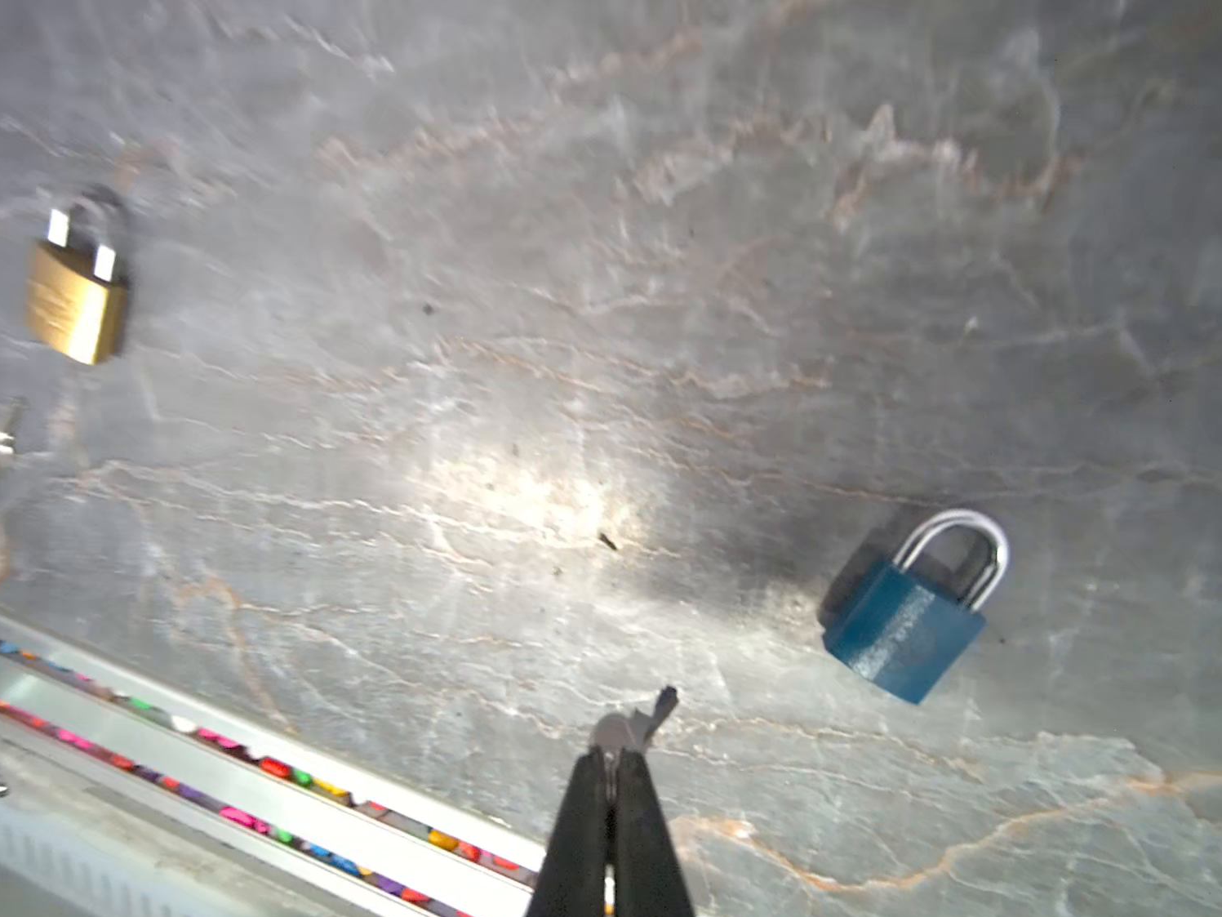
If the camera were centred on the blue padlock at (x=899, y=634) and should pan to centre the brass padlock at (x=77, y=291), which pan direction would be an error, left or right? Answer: Right.
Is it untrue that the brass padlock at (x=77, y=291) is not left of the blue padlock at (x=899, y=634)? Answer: Yes.
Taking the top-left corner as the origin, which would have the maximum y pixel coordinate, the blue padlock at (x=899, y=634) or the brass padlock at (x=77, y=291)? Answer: The blue padlock.
